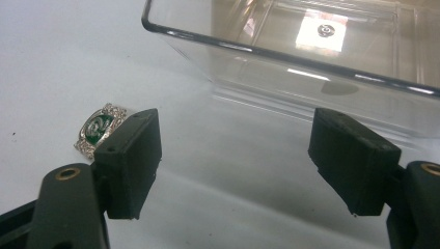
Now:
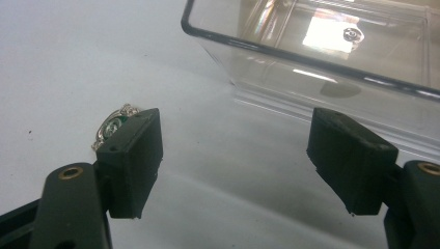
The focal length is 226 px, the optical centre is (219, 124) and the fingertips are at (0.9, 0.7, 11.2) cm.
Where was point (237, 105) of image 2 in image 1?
[217, 102]
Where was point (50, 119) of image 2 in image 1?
[34, 121]
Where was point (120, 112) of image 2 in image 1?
[102, 111]
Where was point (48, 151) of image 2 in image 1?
[32, 152]
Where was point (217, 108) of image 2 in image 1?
[197, 105]
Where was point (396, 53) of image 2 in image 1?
[374, 48]
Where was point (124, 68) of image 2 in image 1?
[106, 70]
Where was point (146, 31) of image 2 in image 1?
[128, 33]
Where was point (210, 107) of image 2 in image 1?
[190, 104]
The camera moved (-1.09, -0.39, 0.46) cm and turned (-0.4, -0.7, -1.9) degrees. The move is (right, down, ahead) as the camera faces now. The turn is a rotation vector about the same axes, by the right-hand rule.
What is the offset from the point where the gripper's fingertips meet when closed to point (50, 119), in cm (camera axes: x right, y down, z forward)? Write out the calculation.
Same point in image 1: (34, 121)
Lens distortion: small
With the camera's turn undone = (34, 121) rotated by (0.4, 0.7, 1.9) degrees = (39, 113)
Disparity in x = 39 - 50 = -11 px
Pixels from centre = 39 - 219 = -180 px
Depth = (focal length · move right - pixels from centre · move ahead) / disparity = (226 · (-1.09) - (-180) · 0.46) / (-11) = (-246.34 - (-82.8)) / (-11) = -163.54 / (-11) = 14.9 cm
Right of the camera = (x - centre x) · depth / focal length = (50 - 219) · 14.9 / 226 = -11.1 cm
Down from the camera = (y - centre y) · depth / focal length = (119 - 124) · 14.9 / 226 = -0.3 cm
Offset = (right, down, depth) - fingertips = (-11.1, -0.3, 14.9) - (0.9, 0.7, 11.2) = (-12.0, -1.0, 3.7) cm
Between the fingers? no
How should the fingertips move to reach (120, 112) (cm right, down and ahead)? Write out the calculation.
Same point in image 1: (102, 111)
Lens distortion: small
With the camera's turn undone = (102, 111) rotated by (0.4, 0.7, 1.9) degrees = (106, 106)
Disparity in x = 106 - 120 = -14 px
Pixels from centre = 106 - 219 = -113 px
Depth = (focal length · move right - pixels from centre · move ahead) / disparity = (226 · (-1.09) - (-113) · 0.46) / (-14) = (-246.34 - (-51.98)) / (-14) = -194.36 / (-14) = 13.9 cm
Right of the camera = (x - centre x) · depth / focal length = (120 - 219) · 13.9 / 226 = -6.1 cm
Down from the camera = (y - centre y) · depth / focal length = (112 - 124) · 13.9 / 226 = -0.7 cm
Offset = (right, down, depth) - fingertips = (-6.1, -0.7, 13.9) - (0.9, 0.7, 11.2) = (-7.0, -1.4, 2.7) cm
Between the fingers? no
